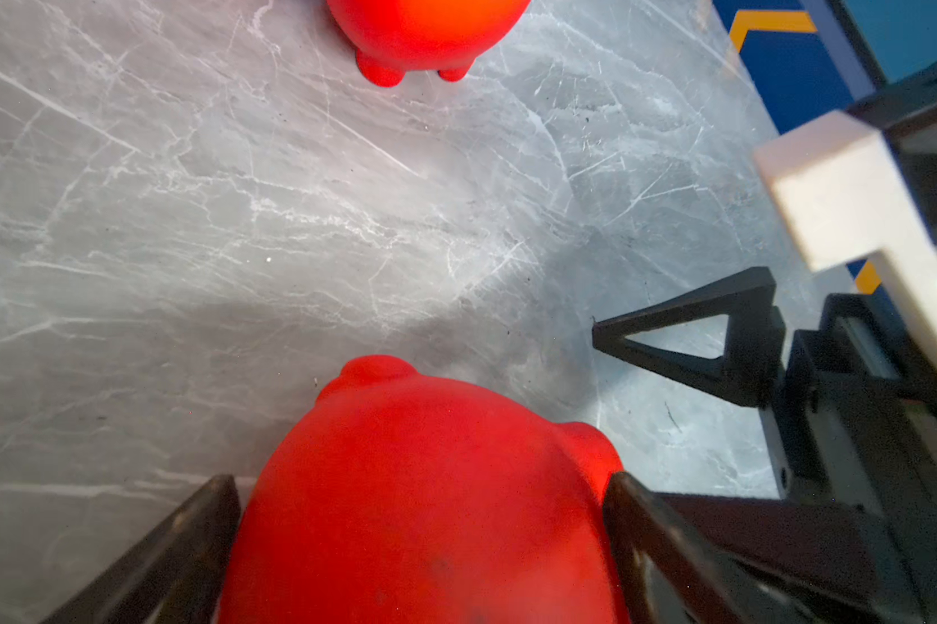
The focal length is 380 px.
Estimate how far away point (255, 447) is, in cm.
14.3
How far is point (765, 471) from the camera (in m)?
0.269
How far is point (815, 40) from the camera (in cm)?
44.3
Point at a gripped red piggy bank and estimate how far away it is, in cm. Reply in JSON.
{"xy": [422, 510], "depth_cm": 7.1}
